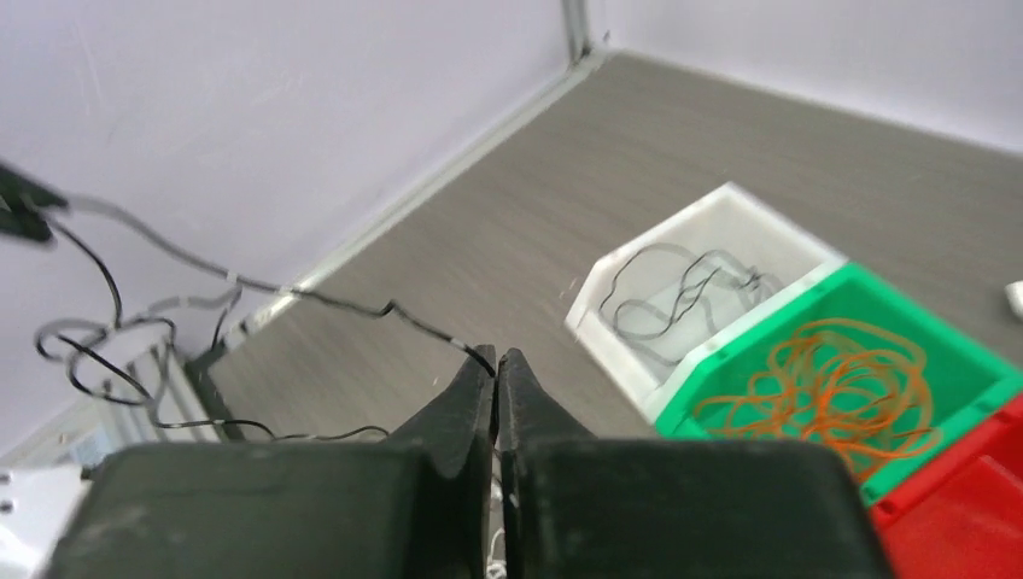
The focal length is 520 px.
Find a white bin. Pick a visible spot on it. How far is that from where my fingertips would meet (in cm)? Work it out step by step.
Where the fingertips would meet: pixel (494, 359), depth ≈ 14.9 cm
White bin: pixel (730, 223), depth ≈ 45.3 cm
Forward = object depth - fingertip depth = 45.3 - 14.9 = 30.4 cm
Right of the fingertips ≈ 19.9 cm
Down from the fingertips ≈ -8.1 cm
Total distance = √(forward² + right² + down²) = √(30.4² + 19.9² + (-8.1)²) = 37.2 cm
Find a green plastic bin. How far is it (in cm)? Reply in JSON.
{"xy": [975, 380], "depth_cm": 31.9}
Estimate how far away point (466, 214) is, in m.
0.63
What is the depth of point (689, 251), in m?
0.47
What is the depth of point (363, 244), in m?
0.64
